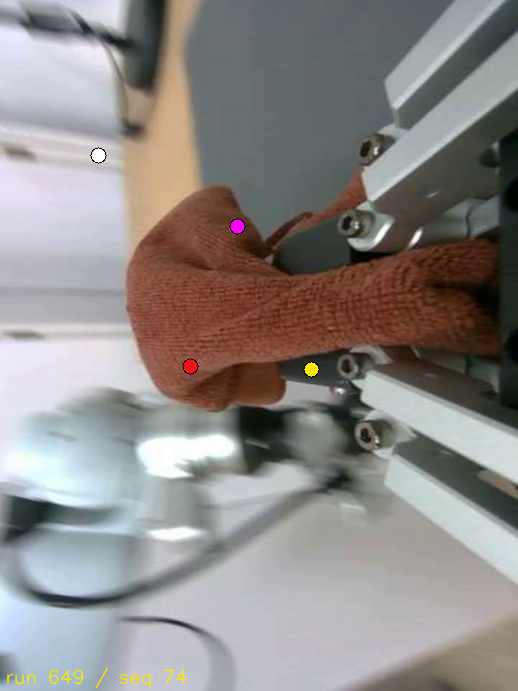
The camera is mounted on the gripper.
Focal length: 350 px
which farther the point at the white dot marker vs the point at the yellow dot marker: the point at the white dot marker
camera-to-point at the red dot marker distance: 131mm
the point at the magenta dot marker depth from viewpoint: 146mm
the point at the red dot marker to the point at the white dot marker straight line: 1211mm
